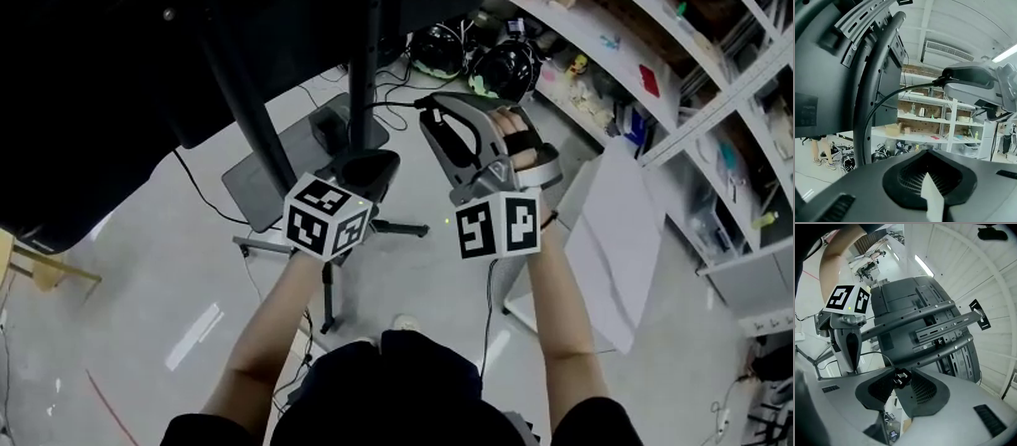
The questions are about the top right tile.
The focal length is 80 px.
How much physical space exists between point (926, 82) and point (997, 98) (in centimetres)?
194.1

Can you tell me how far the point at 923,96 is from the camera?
1.544 meters

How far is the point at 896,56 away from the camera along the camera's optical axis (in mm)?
363

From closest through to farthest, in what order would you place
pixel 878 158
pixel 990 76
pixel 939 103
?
pixel 990 76 → pixel 878 158 → pixel 939 103

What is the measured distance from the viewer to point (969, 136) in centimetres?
184.9

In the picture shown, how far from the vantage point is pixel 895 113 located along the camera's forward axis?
579 millimetres

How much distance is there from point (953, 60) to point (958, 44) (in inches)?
17.75

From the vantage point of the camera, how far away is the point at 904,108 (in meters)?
2.285

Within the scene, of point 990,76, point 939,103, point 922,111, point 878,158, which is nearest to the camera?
point 990,76

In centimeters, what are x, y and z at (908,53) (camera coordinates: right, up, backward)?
(-1.0, 185.7, -223.2)

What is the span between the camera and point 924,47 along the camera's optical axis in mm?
1808

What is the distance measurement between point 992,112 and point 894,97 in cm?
54.5

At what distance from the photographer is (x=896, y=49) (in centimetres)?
35.0

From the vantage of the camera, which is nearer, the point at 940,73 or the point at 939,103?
the point at 939,103

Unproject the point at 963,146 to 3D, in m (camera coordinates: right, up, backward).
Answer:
(1.476, -0.974, -1.568)

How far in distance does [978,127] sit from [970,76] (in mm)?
2476

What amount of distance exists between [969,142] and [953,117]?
2.601ft

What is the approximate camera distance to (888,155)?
1.439 meters

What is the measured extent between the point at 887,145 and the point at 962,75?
1.696 metres

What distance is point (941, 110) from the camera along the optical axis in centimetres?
218.7

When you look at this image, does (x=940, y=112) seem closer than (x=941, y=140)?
No

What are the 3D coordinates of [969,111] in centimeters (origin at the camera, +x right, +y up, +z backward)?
(213.5, -0.6, -208.0)

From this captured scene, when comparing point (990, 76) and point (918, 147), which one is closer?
point (990, 76)
